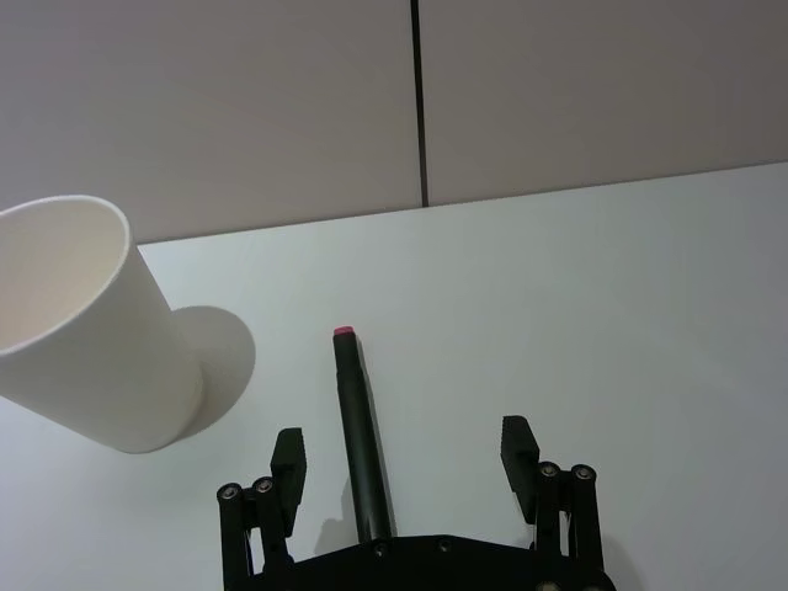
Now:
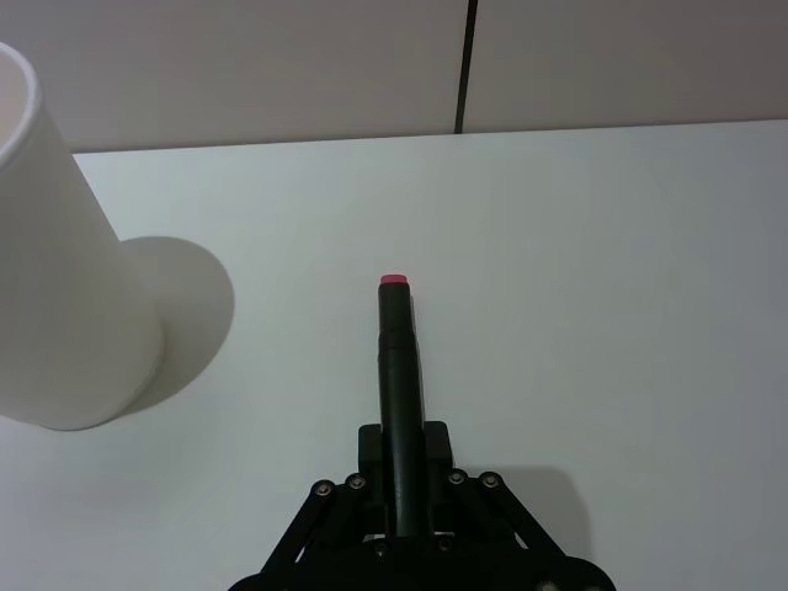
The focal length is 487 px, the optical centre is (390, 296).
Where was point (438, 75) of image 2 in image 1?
[403, 167]
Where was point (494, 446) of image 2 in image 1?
[450, 449]
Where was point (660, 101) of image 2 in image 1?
[585, 170]
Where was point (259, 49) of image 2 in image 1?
[266, 162]
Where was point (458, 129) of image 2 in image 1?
[425, 202]
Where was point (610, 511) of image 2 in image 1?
hidden
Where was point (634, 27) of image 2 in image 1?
[548, 121]
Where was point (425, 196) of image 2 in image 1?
[398, 260]
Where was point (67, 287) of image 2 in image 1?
[142, 349]
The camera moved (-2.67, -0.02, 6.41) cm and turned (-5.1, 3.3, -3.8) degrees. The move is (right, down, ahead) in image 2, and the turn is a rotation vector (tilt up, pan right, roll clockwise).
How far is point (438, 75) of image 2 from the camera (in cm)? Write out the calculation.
Same point in image 1: (403, 167)
Lens distortion: small
Without the rotation = (403, 167) rotated by (5.1, -3.3, 3.8) degrees = (385, 120)
Parallax in x = 385 - 438 = -53 px
Pixels from centre = 385 - 390 = -5 px
Depth = (focal length * move right - pixels from centre * move ahead) / parallax = (487 * (-2.67) - (-5) * 6.41) / (-53) = (-1300.29 - (-32.05)) / (-53) = -1268.24 / (-53) = 23.9 cm
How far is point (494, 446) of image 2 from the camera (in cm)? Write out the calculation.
Same point in image 1: (450, 449)
Lens distortion: small
Without the rotation = (450, 449) rotated by (5.1, -3.3, 3.8) degrees = (412, 405)
Parallax in x = 412 - 494 = -82 px
Pixels from centre = 412 - 390 = 22 px
Depth = (focal length * move right - pixels from centre * move ahead) / parallax = (487 * (-2.67) - 22 * 6.41) / (-82) = (-1300.29 - 141.02) / (-82) = -1441.31 / (-82) = 17.6 cm
